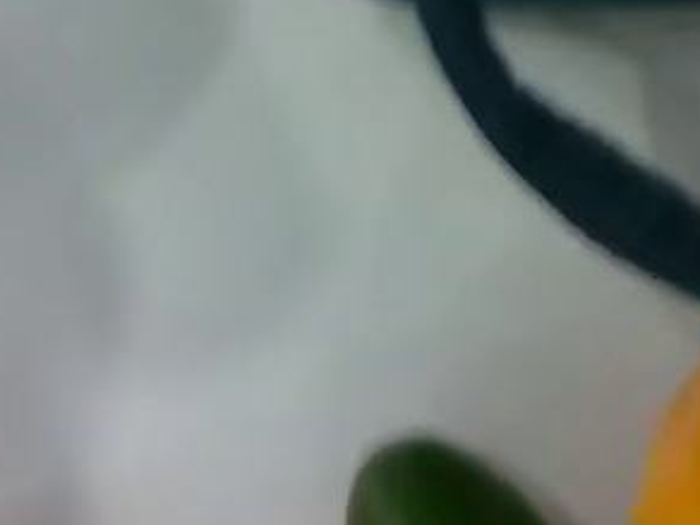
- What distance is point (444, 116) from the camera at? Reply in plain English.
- Seen from the camera, point (444, 116) lies at a depth of 37.2 cm.
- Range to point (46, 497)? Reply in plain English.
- The camera sees point (46, 497) at a depth of 35.9 cm.
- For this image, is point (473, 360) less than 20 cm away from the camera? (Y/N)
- N
